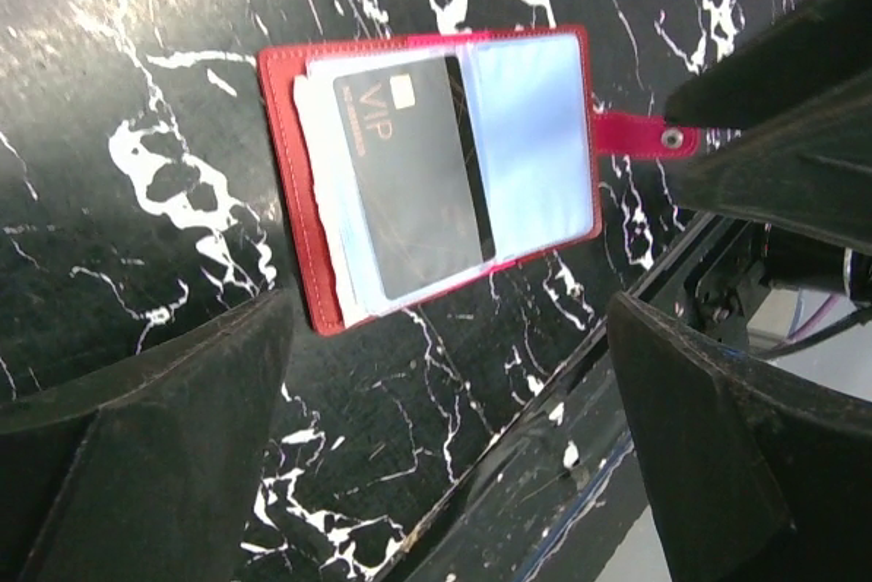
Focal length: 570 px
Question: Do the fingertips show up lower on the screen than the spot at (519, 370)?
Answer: No.

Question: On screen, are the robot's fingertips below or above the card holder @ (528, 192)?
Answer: Below.

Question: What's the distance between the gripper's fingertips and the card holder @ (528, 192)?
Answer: Around 0.119 m.

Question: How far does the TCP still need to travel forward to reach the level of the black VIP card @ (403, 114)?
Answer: Around 0.091 m.

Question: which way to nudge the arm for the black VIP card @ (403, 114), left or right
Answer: Left.

